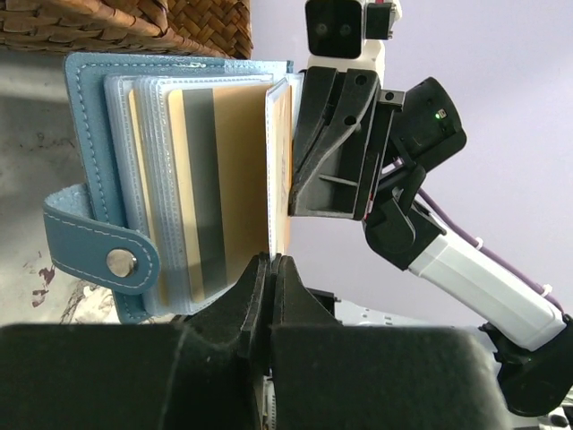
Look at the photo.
- point (216,313) camera distance (millimeters): 85
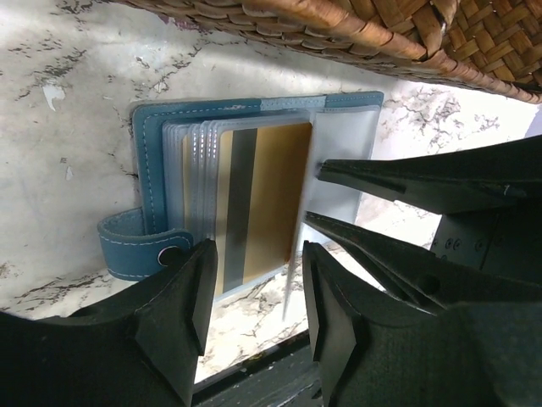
- point (61,96) camera distance (millimeters): 104
